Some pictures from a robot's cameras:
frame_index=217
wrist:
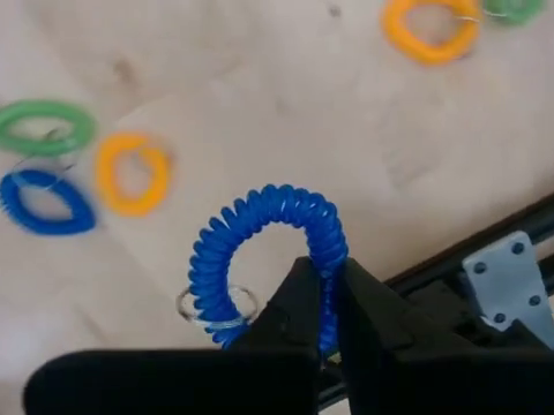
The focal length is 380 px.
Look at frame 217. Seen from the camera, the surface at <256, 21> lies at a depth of 8.6 inches.
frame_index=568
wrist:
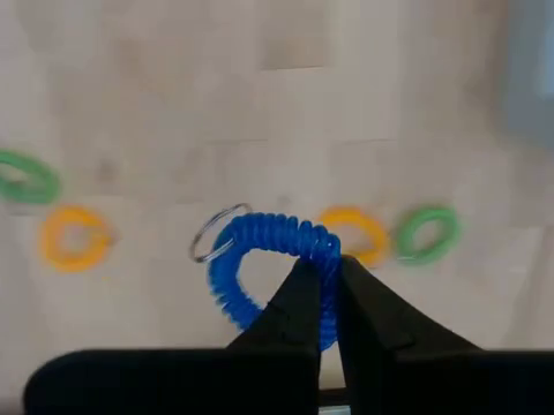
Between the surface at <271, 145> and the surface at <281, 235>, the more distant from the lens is the surface at <271, 145>.
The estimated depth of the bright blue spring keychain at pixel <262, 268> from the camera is 11.8 inches.
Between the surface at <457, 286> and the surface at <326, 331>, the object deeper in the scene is the surface at <457, 286>.
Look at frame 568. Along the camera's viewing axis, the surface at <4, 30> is 9.2 inches out.
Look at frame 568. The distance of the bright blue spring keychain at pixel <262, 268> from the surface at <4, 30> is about 9.1 inches.
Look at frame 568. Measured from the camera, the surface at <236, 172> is 10.7 inches away.
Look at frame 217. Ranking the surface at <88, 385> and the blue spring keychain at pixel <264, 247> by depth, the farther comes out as the blue spring keychain at pixel <264, 247>.
